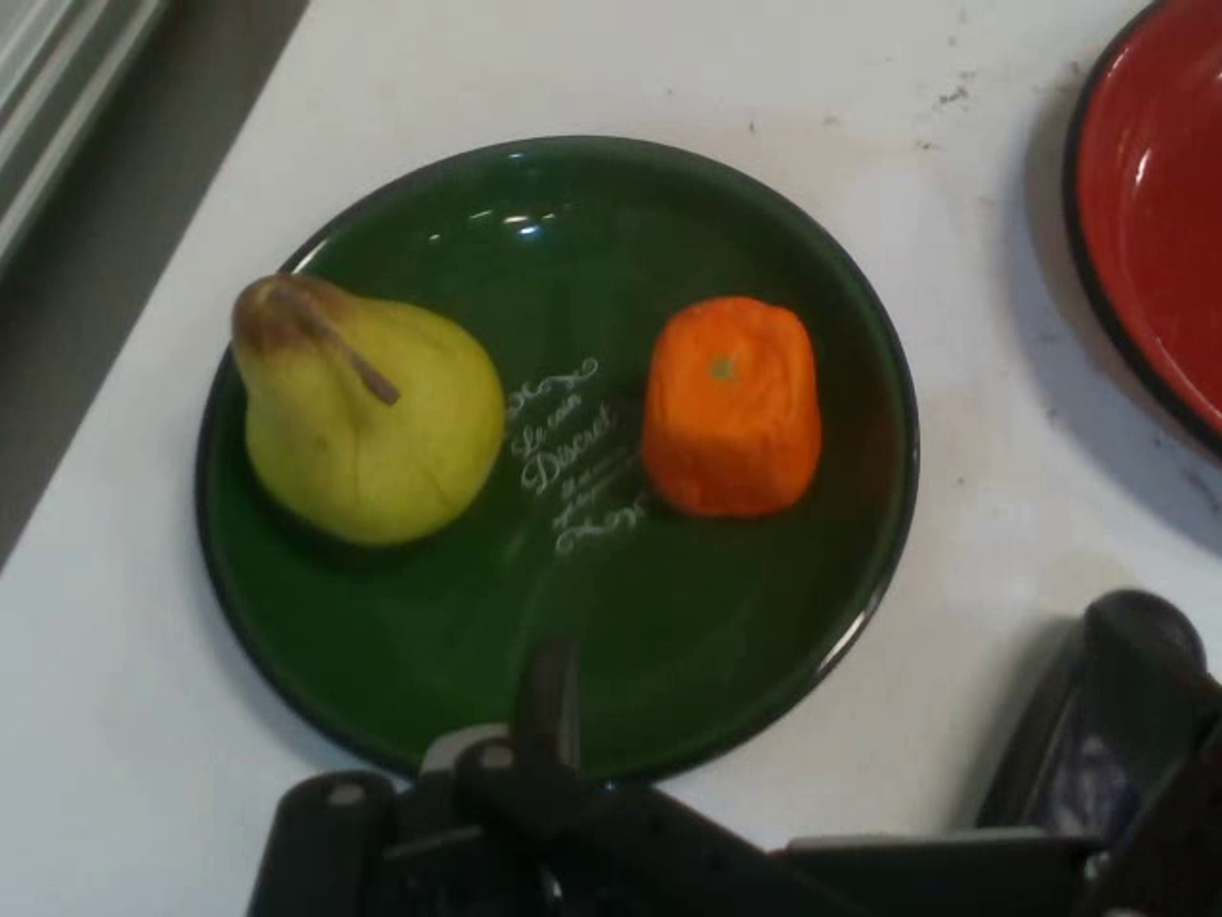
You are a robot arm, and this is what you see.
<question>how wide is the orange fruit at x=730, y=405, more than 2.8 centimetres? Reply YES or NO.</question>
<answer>YES</answer>
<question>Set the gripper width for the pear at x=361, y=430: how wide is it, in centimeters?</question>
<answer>7.7</answer>
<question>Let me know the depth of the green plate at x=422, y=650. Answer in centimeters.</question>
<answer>36.2</answer>
